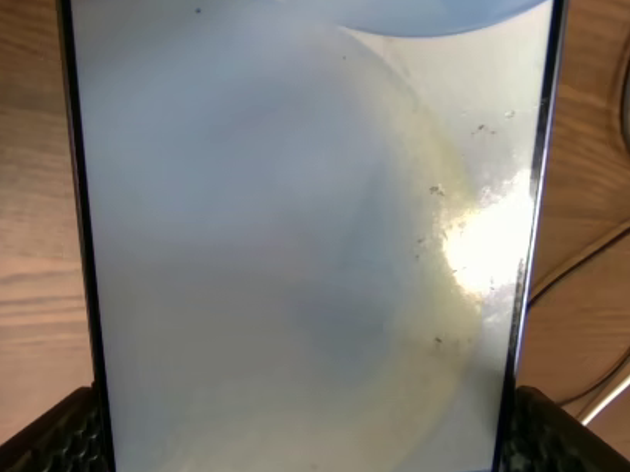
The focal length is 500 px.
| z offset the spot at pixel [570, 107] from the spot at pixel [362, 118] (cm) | 24.6 |
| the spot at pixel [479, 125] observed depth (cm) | 8.1 |
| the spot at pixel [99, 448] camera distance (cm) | 8.7 |
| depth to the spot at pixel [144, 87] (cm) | 7.5 |
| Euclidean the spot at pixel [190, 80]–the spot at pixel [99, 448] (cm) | 6.6 |
